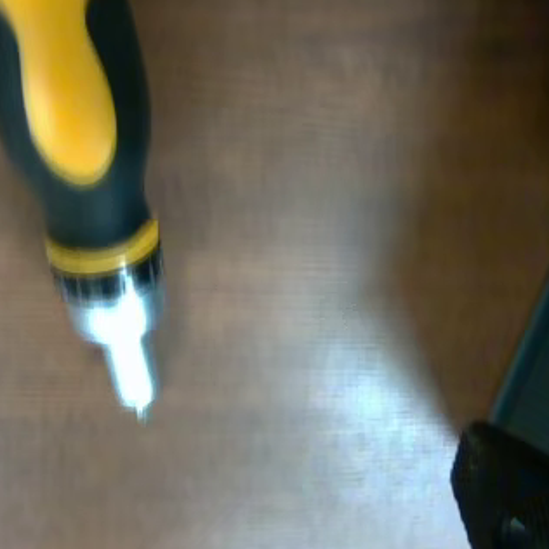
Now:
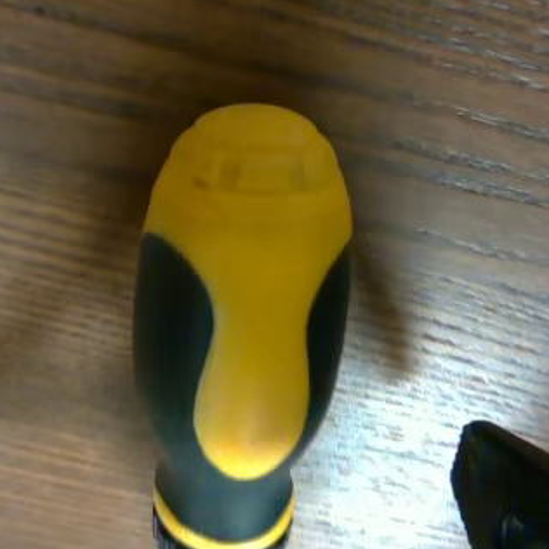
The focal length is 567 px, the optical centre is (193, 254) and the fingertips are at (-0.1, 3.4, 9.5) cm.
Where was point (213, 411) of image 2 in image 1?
[40, 115]
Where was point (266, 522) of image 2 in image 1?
[128, 225]
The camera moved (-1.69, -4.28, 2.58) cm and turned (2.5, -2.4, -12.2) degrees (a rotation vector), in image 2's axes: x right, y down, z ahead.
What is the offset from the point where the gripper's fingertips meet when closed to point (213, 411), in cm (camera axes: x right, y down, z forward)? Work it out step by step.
Match in image 1: (40, 115)
Lens distortion: small
Corrected for the turn = (40, 115) rotated by (-2.5, 2.4, 12.2) degrees = (96, 116)
Disparity in y = 116 - 411 = -295 px
Pixels from centre = 116 - 254 = -138 px
Depth = (focal length × move down - pixels from centre × move ahead) / disparity = (567 × (-4.28) - (-138) × 2.58) / (-295) = (-2426.76 - (-356.04)) / (-295) = -2070.72 / (-295) = 7.0 cm
Right of the camera = (x - centre x) × depth / focal length = (213 - 193) × 7.0 / 567 = 0.2 cm
Down from the camera = (y - centre y) × depth / focal length = (411 - 254) × 7.0 / 567 = 1.9 cm
From the fingertips = (right, down, depth) - fingertips = (0.2, 1.9, 7.0) - (-0.1, 3.4, 9.5) = (0.3, -1.5, -2.5) cm
Is that point where the fingertips would close? no
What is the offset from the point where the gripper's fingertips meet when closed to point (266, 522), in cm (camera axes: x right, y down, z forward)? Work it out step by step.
Match in image 1: (128, 225)
Lens distortion: small
Corrected for the turn = (128, 225) rotated by (-2.5, 2.4, 12.2) degrees = (157, 239)
Disparity in y = 239 - 522 = -283 px
Pixels from centre = 239 - 254 = -15 px
Depth = (focal length × move down - pixels from centre × move ahead) / disparity = (567 × (-4.28) - (-15) × 2.58) / (-283) = (-2426.76 - (-38.7)) / (-283) = -2388.06 / (-283) = 8.4 cm
Right of the camera = (x - centre x) × depth / focal length = (266 - 193) × 8.4 / 567 = 1.1 cm
Down from the camera = (y - centre y) × depth / focal length = (522 - 254) × 8.4 / 567 = 4.0 cm
From the fingertips = (right, down, depth) - fingertips = (1.1, 4.0, 8.4) - (-0.1, 3.4, 9.5) = (1.2, 0.6, -1.1) cm
Is that point where the fingertips would close? yes
